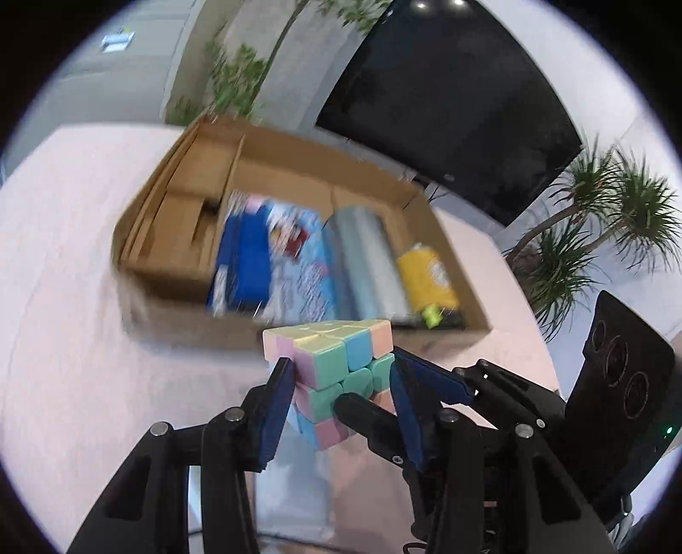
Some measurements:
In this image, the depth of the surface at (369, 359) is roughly 14.1 cm.
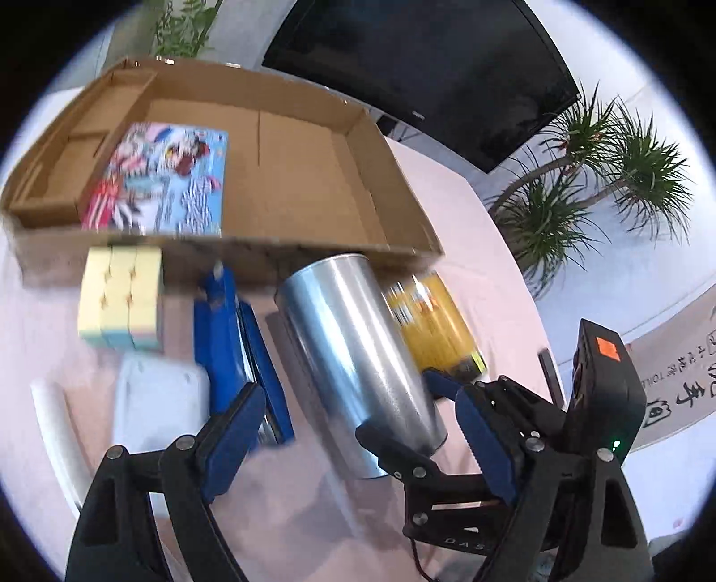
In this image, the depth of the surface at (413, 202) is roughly 33.2 cm.
